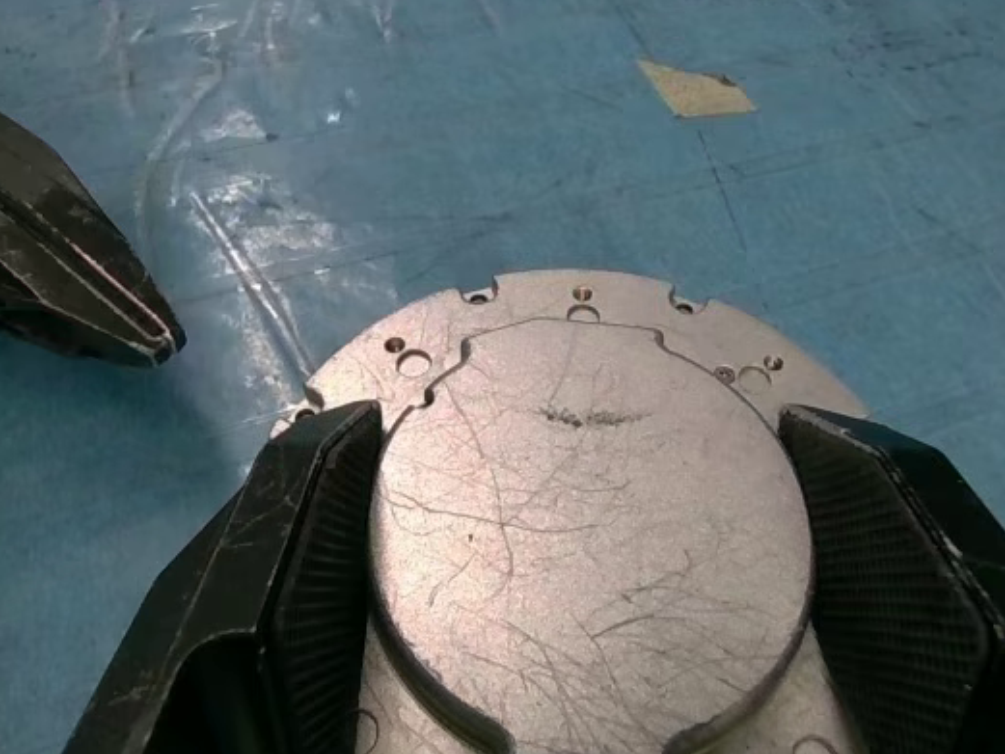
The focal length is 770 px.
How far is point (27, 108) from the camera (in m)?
0.192
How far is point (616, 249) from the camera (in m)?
0.177
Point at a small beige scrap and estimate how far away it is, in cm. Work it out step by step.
Pixel: (689, 93)
Endpoints: (657, 87), (756, 107)
Apparent span = √((756 − 657)² + (107 − 87)²) = 101 px
Real span ≈ 2.7 cm
Depth = focal length × real span / apparent span = 770 × 2.7 / 101 = 20.6 cm
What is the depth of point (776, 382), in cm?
10.9
